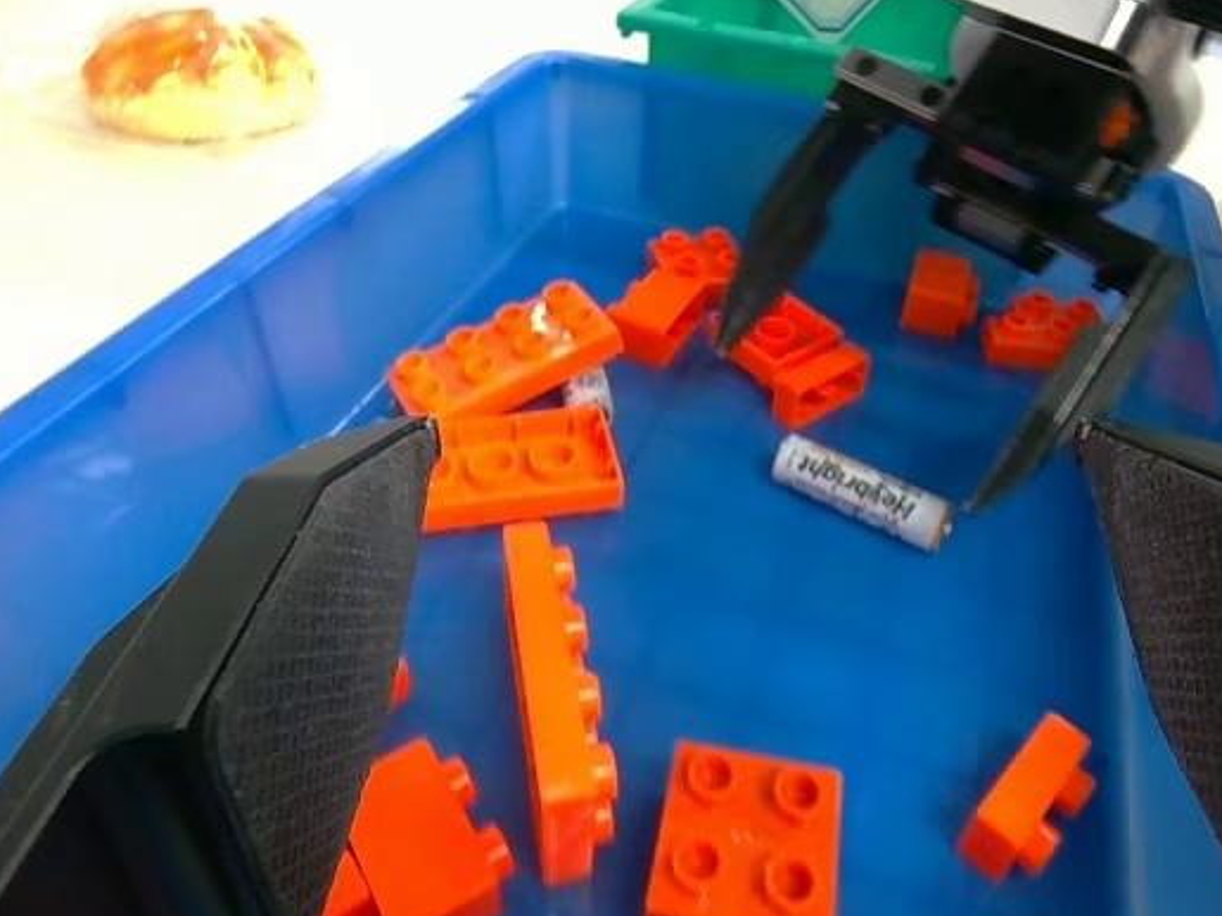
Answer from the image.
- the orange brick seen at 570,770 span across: 1.4 centimeters
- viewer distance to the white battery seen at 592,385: 25.9 centimeters
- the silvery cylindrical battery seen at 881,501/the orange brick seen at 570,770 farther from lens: the silvery cylindrical battery
